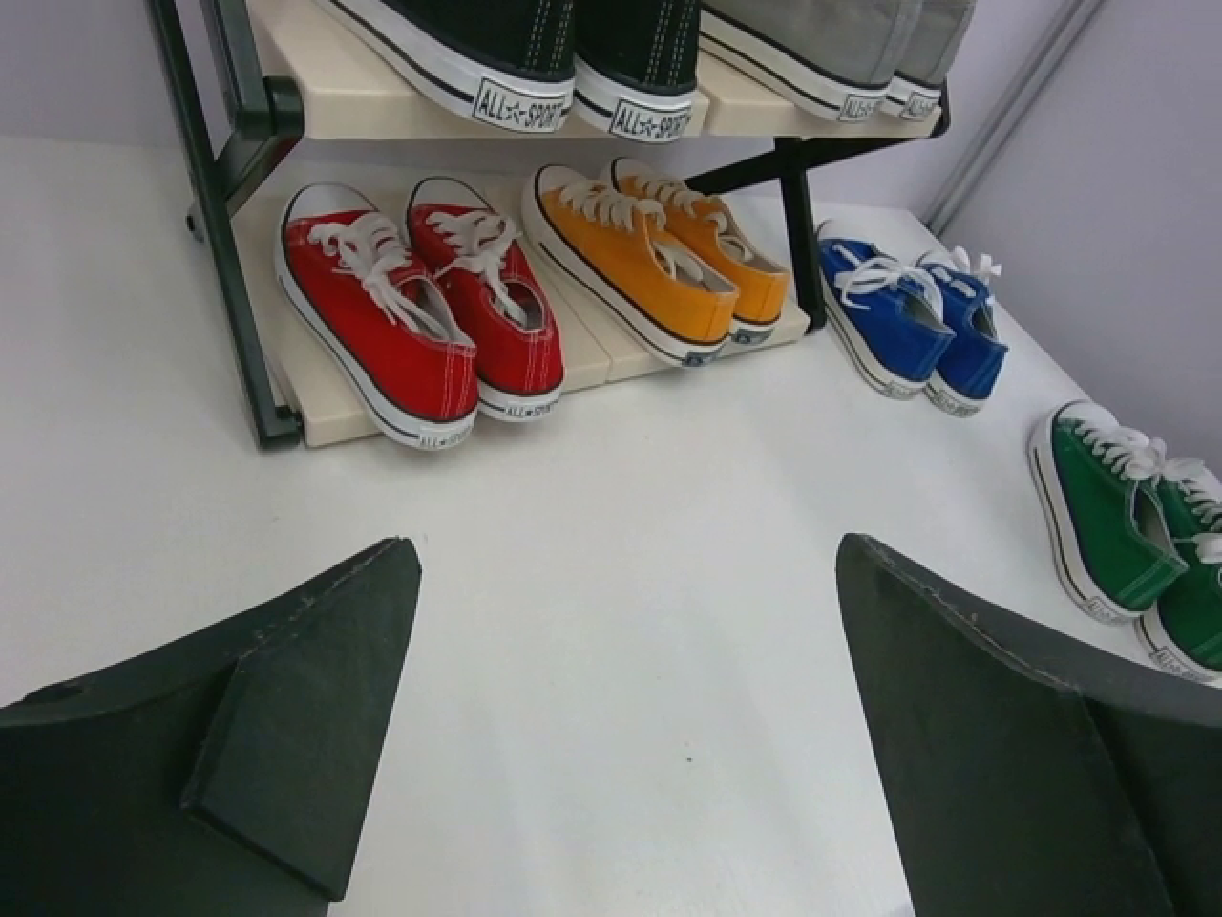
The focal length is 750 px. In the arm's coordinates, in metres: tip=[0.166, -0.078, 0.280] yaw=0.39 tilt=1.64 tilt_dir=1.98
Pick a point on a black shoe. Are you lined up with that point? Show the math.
Black shoe: pixel (493, 62)
Spot straight below the gripper: (455, 898)
Error right in the picture: about -0.056 m (measured parallel to the ground, though from here the point appears right of the landing spot)
Error up in the picture: about 0.230 m
Picture right, in the arm's axes = (cos(yaw), sin(yaw)) = (cos(0.39), sin(0.39)) = (0.925, 0.380)
Picture up, in the arm's axes = (-sin(yaw), cos(yaw)) = (-0.380, 0.925)
Move = error right * picture right + error up * picture up = -0.056 * (0.925, 0.380) + 0.230 * (-0.380, 0.925) = (-0.139, 0.191) m
Goal = tip + move = (0.166, -0.078) + (-0.139, 0.191) = (0.027, 0.113) m
Distance to move = sqrt((-0.139)^2 + 0.191^2) = 0.236 m
Lined up (within 0.02 m)? 0.236 >= 0.02, so no
